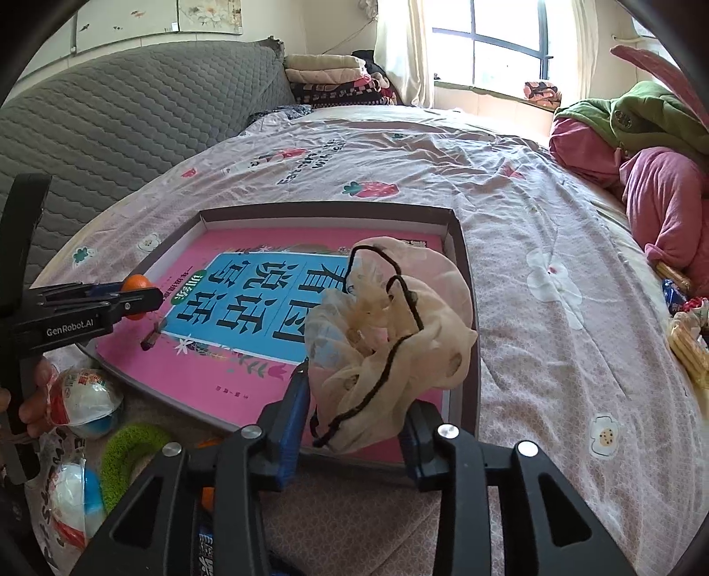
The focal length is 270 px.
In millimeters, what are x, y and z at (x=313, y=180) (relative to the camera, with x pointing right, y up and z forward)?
(-60, 202, 385)

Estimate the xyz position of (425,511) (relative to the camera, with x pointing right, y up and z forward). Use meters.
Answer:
(0.035, -0.096, 0.100)

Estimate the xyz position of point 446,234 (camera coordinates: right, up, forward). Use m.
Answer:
(0.090, 0.072, 0.241)

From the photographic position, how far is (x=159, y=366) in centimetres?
16.4

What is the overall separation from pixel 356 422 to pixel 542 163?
628mm

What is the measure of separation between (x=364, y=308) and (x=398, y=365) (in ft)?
0.12

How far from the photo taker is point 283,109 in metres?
1.11

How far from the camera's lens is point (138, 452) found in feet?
0.35

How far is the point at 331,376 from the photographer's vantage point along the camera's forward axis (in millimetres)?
96

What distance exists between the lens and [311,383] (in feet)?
0.33

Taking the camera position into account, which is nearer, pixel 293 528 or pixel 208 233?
pixel 293 528

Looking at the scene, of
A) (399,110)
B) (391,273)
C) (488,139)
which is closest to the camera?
(391,273)

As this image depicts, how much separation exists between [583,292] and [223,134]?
1277mm

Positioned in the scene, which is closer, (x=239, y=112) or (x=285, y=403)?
(x=285, y=403)

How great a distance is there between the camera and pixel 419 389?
0.09 meters

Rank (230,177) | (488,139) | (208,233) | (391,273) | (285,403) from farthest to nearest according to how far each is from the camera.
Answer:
(488,139)
(230,177)
(208,233)
(391,273)
(285,403)

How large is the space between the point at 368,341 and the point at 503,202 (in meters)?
0.33

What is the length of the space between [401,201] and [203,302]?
0.26 meters

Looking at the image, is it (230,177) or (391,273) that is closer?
(391,273)

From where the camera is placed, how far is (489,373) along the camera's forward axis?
15.0cm

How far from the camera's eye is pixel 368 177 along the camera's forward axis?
374 mm

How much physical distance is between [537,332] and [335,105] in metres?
1.86

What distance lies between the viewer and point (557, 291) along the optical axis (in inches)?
7.38
